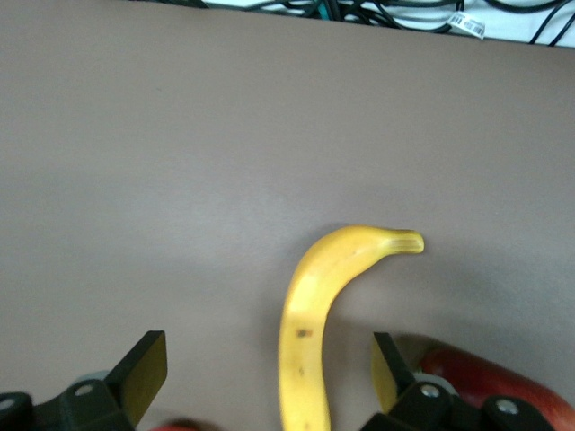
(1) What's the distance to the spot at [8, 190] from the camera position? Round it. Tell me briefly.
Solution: In camera coordinates, the spot at [8, 190] has a depth of 34 cm.
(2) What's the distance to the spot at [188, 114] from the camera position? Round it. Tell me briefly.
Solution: In camera coordinates, the spot at [188, 114] has a depth of 32 cm.
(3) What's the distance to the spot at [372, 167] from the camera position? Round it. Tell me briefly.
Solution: In camera coordinates, the spot at [372, 167] has a depth of 29 cm.
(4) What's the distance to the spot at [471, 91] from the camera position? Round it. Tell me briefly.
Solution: In camera coordinates, the spot at [471, 91] has a depth of 28 cm.
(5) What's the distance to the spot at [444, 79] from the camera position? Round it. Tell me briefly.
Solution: In camera coordinates, the spot at [444, 79] has a depth of 28 cm.
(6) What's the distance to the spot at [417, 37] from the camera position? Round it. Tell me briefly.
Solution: In camera coordinates, the spot at [417, 37] has a depth of 29 cm.
